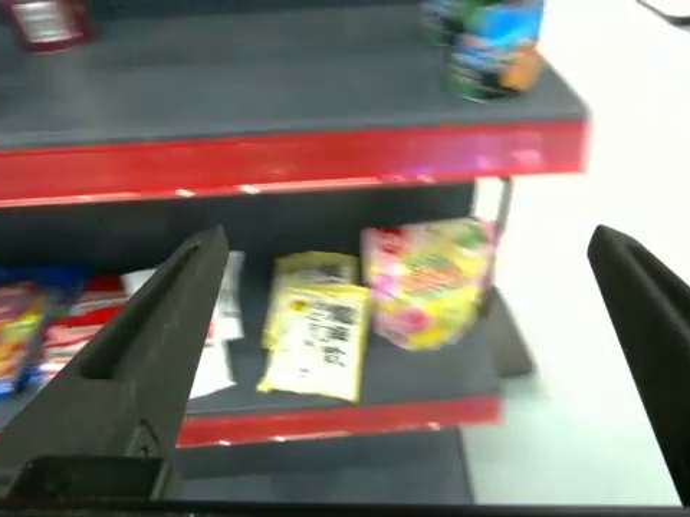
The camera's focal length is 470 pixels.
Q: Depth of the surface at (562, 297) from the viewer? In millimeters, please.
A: 1523
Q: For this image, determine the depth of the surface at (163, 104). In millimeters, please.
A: 397
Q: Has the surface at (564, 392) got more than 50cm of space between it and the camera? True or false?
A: true
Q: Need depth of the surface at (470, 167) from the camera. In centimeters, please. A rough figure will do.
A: 36
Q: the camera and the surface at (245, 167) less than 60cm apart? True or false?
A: true
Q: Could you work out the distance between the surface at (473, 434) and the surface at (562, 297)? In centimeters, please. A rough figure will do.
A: 58
